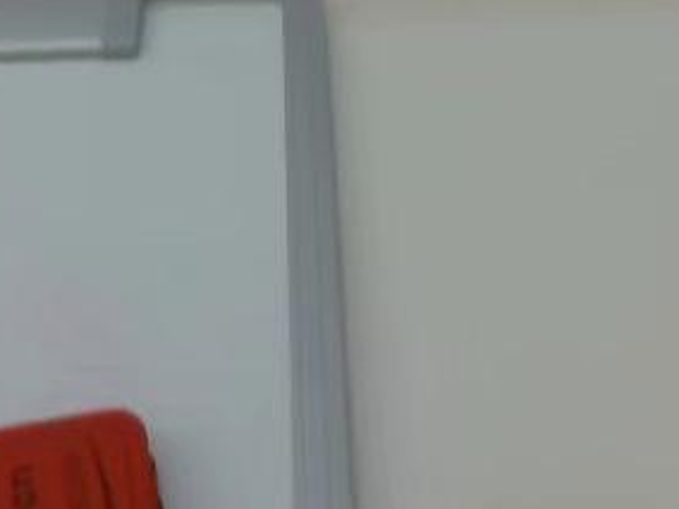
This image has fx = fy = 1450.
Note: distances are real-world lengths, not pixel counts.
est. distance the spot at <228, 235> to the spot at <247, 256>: 12 millimeters
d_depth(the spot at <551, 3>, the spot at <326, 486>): 154 millimeters
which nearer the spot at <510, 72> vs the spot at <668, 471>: The spot at <668, 471>
